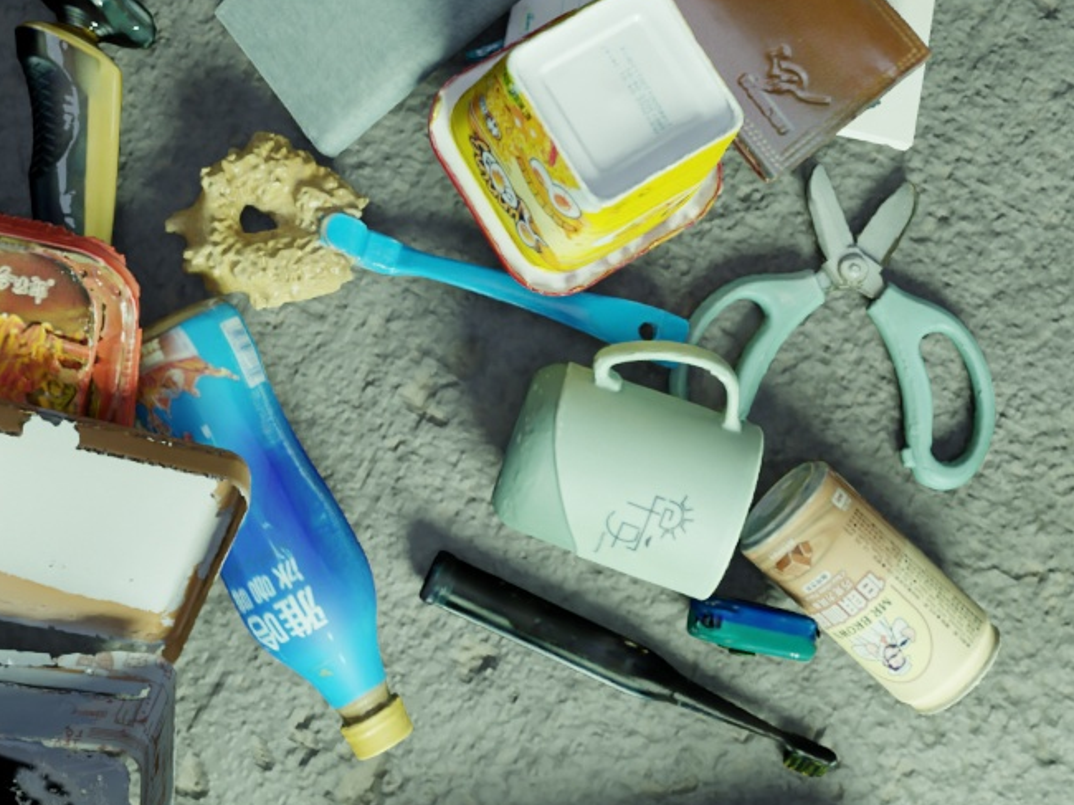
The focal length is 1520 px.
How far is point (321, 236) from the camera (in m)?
0.700
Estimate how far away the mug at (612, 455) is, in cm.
69.1
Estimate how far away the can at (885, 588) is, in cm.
70.9
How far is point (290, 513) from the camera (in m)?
0.666
